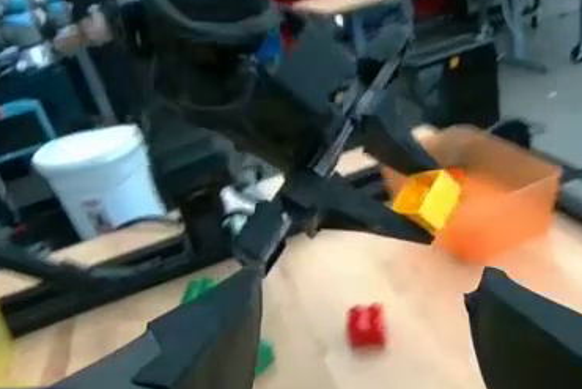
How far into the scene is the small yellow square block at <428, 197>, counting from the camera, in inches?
Maybe 11.7 inches.
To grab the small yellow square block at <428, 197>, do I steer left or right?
I'd say right.
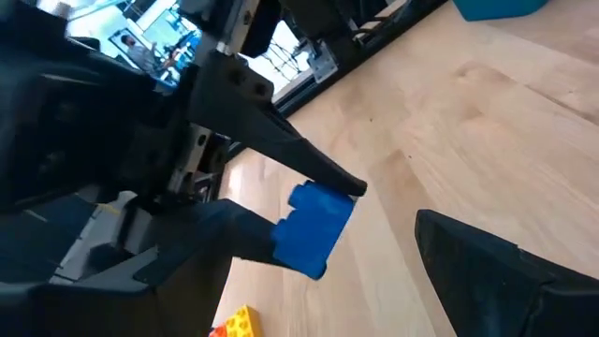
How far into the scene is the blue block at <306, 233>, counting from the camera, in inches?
Maybe 4.5 inches.
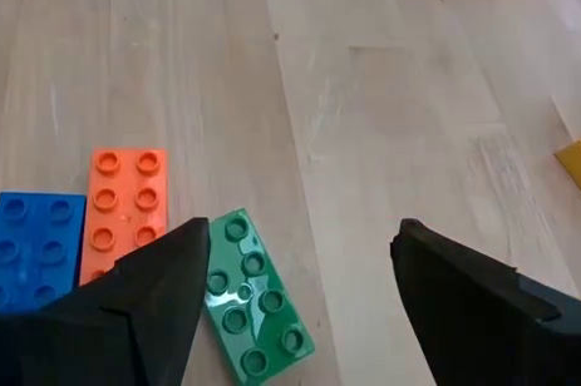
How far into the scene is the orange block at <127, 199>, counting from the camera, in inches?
Maybe 6.5 inches.
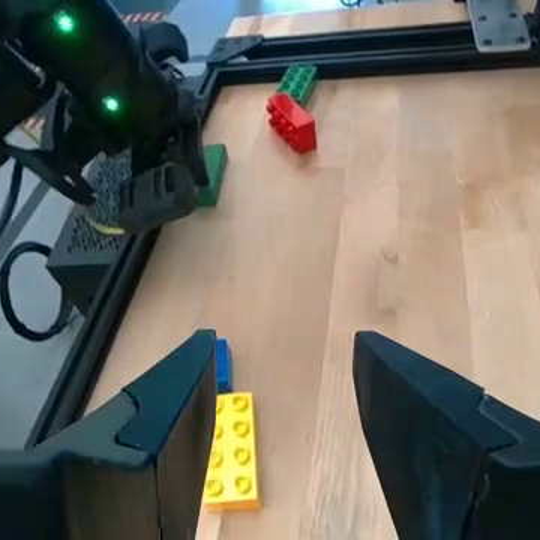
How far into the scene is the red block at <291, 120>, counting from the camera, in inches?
Maybe 18.0 inches.
